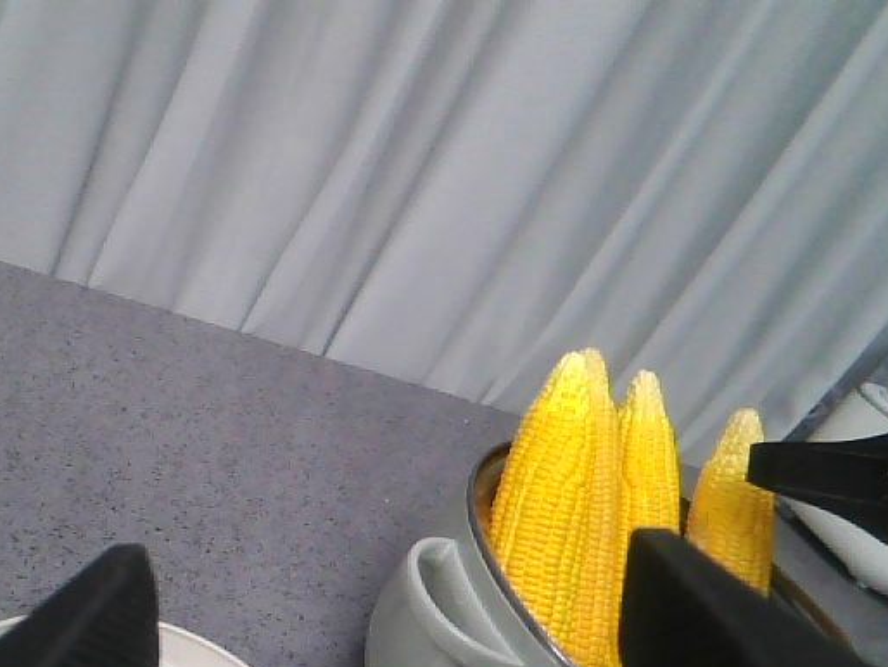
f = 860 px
> Relative to the gripper's fingertips, what are the x, y and z of the corn? Camera axes x right, y down, z forward; units cm.
(18.5, 4.1, 34.4)
